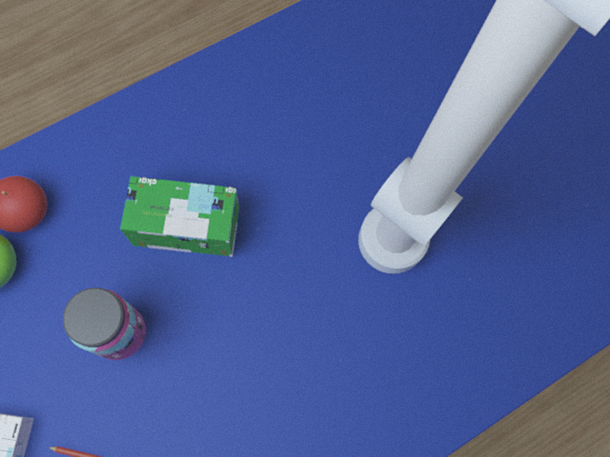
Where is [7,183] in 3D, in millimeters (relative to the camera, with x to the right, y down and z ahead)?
(-353, -54, 775)

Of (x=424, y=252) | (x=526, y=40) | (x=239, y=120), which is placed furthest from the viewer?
(x=239, y=120)

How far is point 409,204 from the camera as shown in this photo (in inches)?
25.52

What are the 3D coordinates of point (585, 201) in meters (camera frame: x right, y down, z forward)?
(0.373, -0.036, 0.867)

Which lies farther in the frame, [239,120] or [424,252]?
[239,120]

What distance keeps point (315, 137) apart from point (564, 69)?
1.217 ft

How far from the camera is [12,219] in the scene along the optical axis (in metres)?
0.770

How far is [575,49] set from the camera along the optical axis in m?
0.936

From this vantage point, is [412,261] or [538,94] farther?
[538,94]

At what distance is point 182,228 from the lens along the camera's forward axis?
755 millimetres

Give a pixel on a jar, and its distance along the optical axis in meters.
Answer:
[104, 324], 0.673 meters

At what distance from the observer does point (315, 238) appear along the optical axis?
83.5 centimetres

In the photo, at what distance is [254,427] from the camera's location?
30.07 inches

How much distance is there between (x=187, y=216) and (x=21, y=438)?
1.008 ft

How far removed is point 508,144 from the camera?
0.887 m

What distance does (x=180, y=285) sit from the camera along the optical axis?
0.809m

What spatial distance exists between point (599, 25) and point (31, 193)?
25.81 inches

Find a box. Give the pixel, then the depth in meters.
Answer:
[180, 216], 0.759 meters

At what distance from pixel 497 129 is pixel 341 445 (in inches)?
17.26
